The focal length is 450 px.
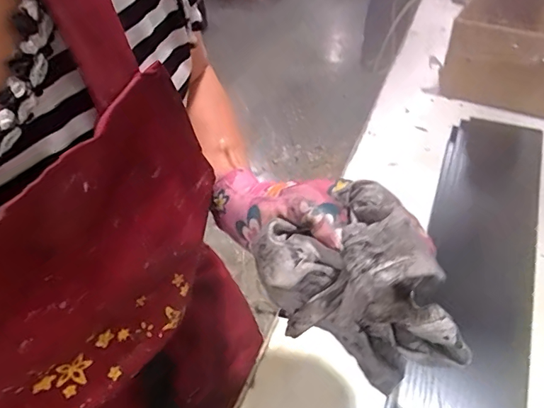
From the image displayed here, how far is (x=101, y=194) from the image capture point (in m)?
0.249

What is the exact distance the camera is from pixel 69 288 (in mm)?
259

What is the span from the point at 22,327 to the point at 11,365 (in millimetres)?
22

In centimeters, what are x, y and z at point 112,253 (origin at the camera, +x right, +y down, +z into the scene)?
(-9.3, 2.9, 27.4)

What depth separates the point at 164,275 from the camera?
31.5cm

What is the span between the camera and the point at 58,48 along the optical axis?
0.206 m

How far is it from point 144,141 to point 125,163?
0.016 meters

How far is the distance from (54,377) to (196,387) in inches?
8.71

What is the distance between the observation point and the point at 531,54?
673mm

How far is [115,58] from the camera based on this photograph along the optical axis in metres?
0.228

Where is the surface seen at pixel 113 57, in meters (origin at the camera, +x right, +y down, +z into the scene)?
(-0.074, -0.068, 0.226)

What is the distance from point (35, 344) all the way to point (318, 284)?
155 millimetres

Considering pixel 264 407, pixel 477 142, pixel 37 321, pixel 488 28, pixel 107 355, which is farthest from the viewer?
pixel 488 28

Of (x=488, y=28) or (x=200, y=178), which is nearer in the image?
(x=200, y=178)

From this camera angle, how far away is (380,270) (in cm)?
20.9

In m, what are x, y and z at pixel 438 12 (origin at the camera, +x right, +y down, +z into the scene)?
(0.409, -0.468, 1.115)

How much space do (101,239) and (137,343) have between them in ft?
0.329

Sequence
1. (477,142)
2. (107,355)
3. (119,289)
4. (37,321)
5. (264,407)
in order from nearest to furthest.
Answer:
(37,321)
(119,289)
(107,355)
(264,407)
(477,142)

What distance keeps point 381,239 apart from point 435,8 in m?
1.099

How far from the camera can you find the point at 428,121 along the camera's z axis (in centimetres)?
75.4

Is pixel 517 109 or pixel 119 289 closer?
pixel 119 289

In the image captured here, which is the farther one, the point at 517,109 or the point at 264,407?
the point at 517,109

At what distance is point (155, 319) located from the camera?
33.0 cm
